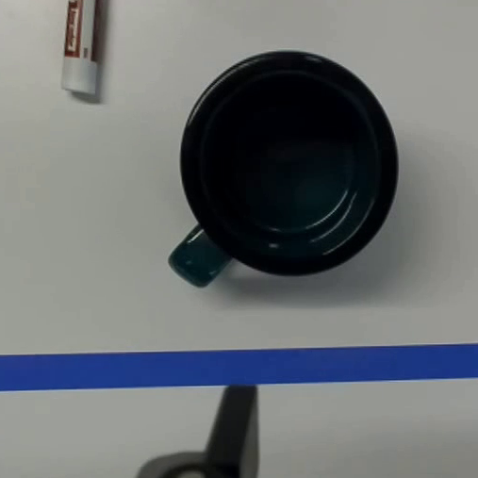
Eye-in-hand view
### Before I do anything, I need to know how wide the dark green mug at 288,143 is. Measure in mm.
103 mm

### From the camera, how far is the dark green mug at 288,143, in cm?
40 cm

